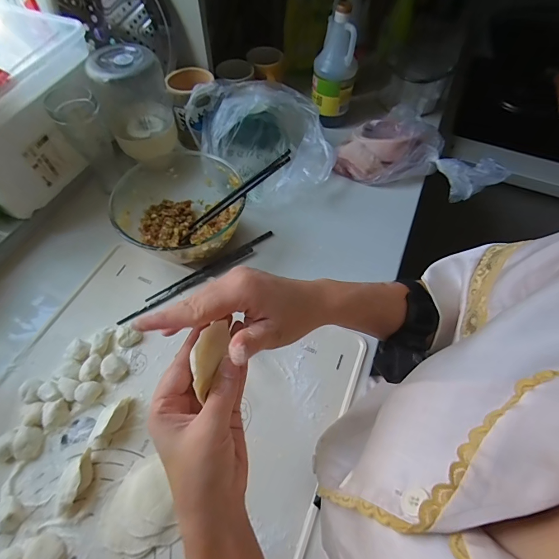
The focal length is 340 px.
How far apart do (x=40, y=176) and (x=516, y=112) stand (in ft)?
3.808

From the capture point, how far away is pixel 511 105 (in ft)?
3.042

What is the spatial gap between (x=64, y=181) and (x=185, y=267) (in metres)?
0.272

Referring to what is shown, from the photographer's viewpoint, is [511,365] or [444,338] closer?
[511,365]

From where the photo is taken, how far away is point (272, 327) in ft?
0.832

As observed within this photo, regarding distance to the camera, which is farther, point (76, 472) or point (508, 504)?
point (76, 472)

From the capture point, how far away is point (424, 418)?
0.200 meters

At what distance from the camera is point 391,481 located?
19.1 centimetres

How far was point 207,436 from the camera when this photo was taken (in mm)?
224

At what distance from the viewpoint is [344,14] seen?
59.6 centimetres

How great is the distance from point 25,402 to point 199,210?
0.377m

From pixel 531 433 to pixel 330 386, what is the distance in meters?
0.321

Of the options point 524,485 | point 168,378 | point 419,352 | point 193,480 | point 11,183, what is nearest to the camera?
point 524,485

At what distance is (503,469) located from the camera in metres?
0.156

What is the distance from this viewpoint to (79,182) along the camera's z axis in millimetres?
619

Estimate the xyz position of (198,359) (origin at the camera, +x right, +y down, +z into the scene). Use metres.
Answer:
(-0.058, 0.058, 0.241)

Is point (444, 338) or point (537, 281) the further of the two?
point (444, 338)

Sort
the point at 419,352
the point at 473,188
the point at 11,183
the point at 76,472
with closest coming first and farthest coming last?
the point at 419,352, the point at 76,472, the point at 11,183, the point at 473,188

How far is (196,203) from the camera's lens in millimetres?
611

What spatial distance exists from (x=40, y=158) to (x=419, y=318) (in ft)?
1.983

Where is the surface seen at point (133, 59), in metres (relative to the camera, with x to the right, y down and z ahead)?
(-0.232, -0.351, 0.534)

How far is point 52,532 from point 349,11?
87.7cm

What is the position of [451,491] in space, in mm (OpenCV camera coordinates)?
(82, 102, 161)
